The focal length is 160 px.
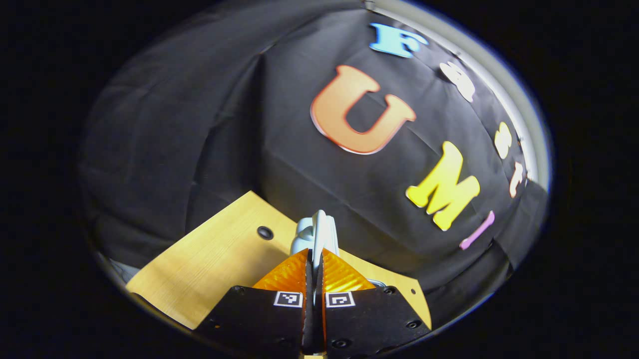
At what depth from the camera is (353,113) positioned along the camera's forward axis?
0.429 m

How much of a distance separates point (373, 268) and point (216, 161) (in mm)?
784

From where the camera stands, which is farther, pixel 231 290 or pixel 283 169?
pixel 283 169

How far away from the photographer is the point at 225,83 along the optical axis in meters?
0.317

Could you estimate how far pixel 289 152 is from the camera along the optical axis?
467 mm

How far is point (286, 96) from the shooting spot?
0.408 m

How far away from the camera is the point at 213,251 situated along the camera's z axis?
245 millimetres

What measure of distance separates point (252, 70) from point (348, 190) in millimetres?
540

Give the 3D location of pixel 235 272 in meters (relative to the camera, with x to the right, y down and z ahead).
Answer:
(-0.168, 0.205, 0.239)

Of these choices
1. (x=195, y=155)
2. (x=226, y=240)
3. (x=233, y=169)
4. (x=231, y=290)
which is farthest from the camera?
(x=233, y=169)

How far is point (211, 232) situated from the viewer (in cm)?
28.1

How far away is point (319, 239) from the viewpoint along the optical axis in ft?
0.405

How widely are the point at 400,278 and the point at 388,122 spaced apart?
80.1 cm

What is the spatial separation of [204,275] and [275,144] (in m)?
0.431

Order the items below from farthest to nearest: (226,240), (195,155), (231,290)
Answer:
(195,155) → (226,240) → (231,290)

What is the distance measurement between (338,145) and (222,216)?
1.294 ft

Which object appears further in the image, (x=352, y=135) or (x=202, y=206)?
(x=202, y=206)

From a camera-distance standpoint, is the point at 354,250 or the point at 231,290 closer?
the point at 231,290

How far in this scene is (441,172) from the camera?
0.446 m

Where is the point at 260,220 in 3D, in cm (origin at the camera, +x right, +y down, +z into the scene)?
(-17.4, 12.7, 43.7)

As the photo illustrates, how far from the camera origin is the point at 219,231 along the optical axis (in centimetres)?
30.3

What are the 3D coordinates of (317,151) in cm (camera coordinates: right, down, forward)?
(-0.5, -10.5, 46.7)

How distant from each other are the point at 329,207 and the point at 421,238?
423 millimetres
